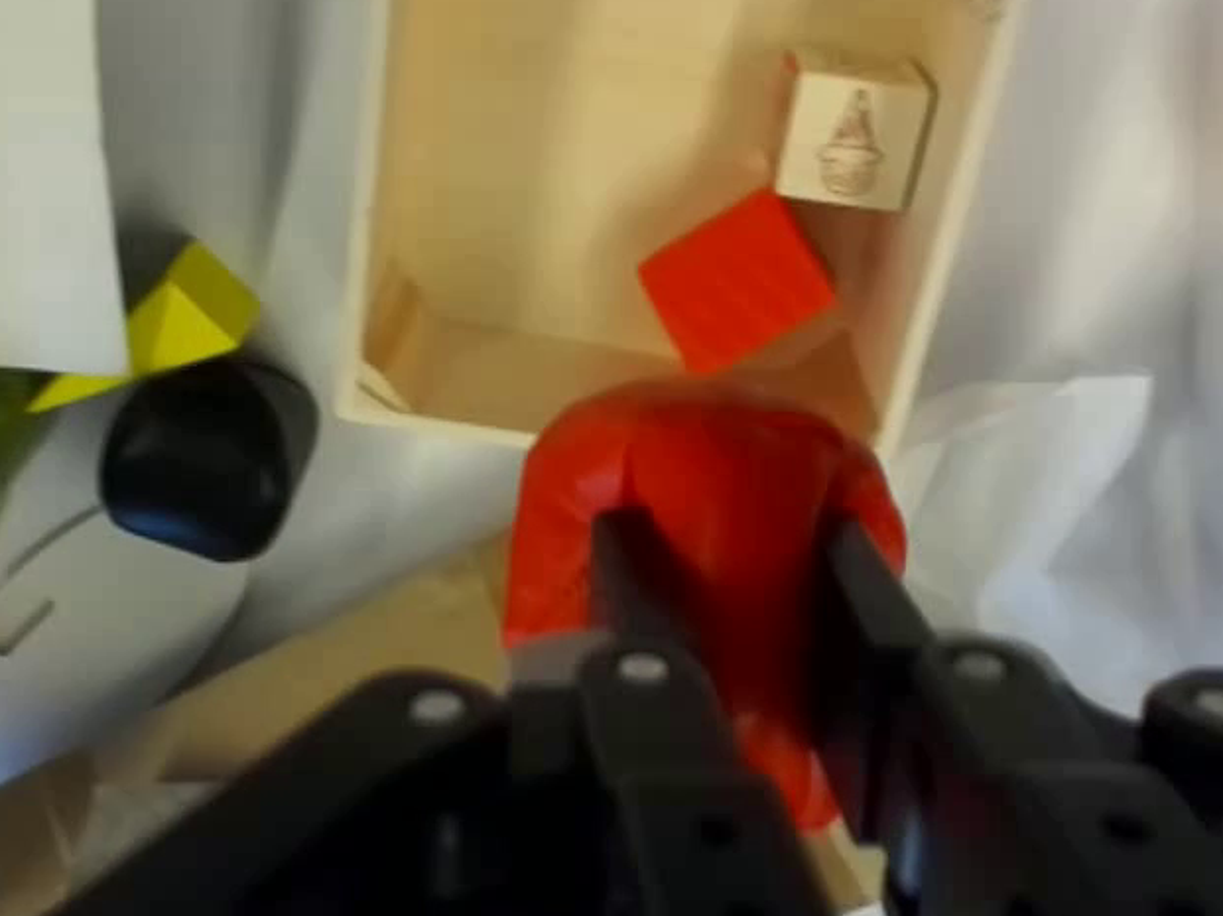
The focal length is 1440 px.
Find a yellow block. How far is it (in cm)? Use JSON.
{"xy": [190, 322], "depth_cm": 37.0}
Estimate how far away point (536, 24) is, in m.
0.357
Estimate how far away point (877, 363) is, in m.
0.342
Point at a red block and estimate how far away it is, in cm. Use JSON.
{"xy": [733, 278], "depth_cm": 35.2}
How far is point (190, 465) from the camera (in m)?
0.374
